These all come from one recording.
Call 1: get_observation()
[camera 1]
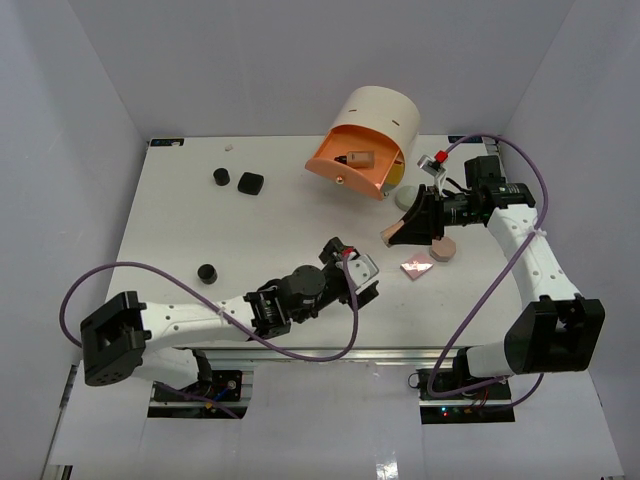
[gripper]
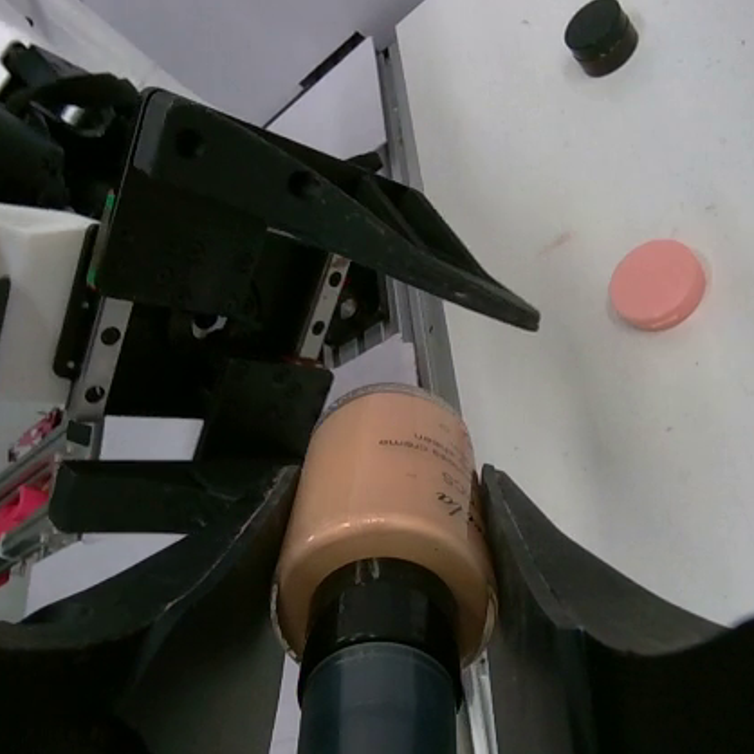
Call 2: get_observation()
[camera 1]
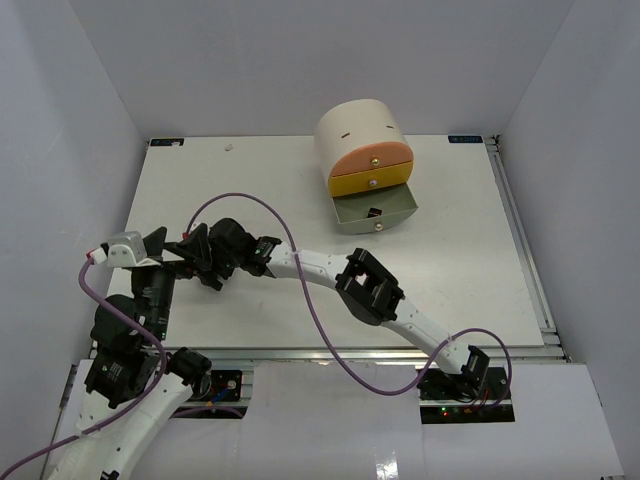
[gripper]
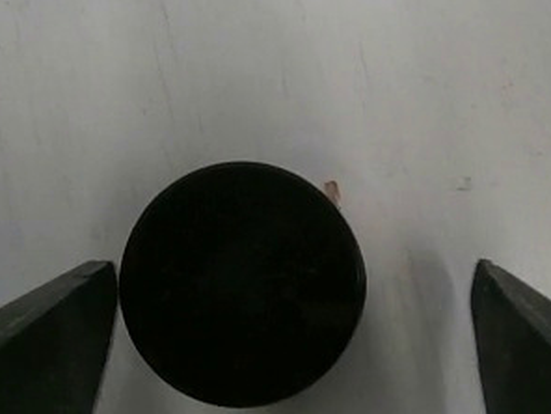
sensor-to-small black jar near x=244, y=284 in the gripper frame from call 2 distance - 5in
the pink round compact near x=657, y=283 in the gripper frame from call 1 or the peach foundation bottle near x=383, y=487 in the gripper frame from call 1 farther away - the pink round compact
